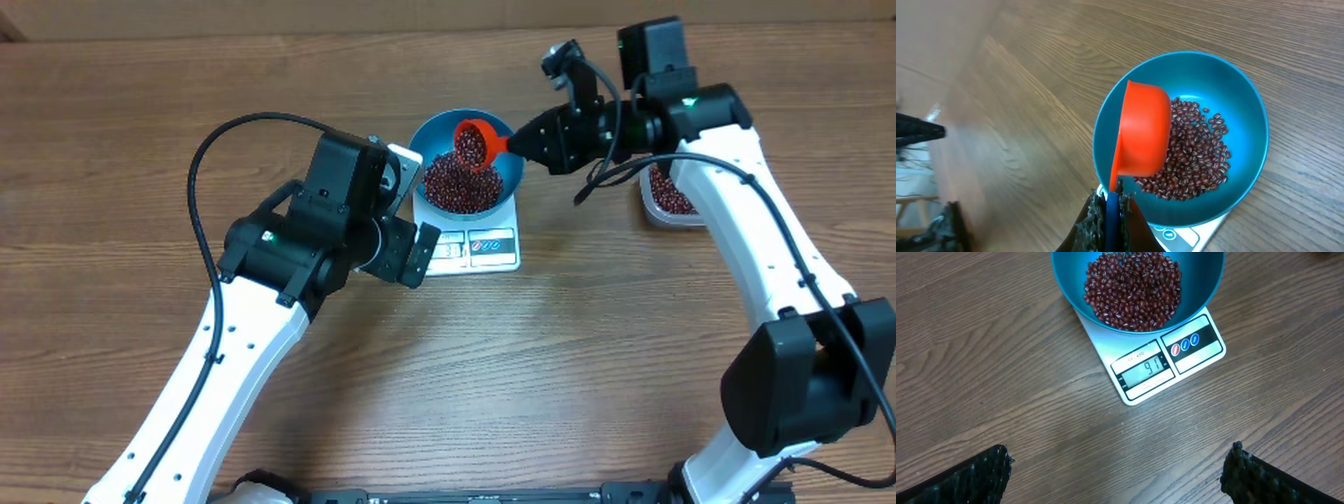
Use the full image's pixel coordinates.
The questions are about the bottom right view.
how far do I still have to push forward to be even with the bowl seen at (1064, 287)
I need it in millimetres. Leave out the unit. 164
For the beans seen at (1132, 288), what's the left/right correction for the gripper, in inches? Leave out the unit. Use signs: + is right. +0.6
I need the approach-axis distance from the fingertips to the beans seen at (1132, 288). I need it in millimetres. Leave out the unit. 214
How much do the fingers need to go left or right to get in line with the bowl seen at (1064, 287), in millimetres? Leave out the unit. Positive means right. -54
